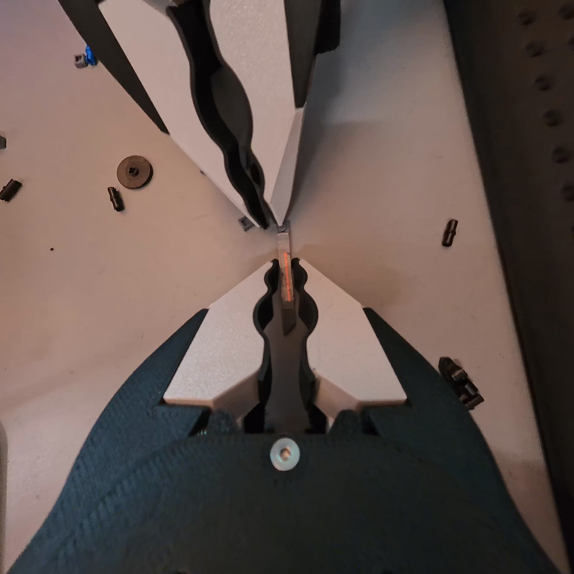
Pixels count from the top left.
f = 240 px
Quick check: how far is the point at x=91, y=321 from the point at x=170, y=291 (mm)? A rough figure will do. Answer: Around 55mm.
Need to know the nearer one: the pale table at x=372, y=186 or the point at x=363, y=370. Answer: The point at x=363, y=370.
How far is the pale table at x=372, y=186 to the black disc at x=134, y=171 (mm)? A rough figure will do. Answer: Around 160mm.
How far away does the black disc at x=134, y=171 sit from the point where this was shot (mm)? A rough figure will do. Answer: Around 164mm.
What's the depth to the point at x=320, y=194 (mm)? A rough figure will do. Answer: Around 158mm.
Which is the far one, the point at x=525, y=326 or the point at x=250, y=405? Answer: The point at x=525, y=326.
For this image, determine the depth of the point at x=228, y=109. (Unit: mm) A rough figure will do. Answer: Around 132mm.
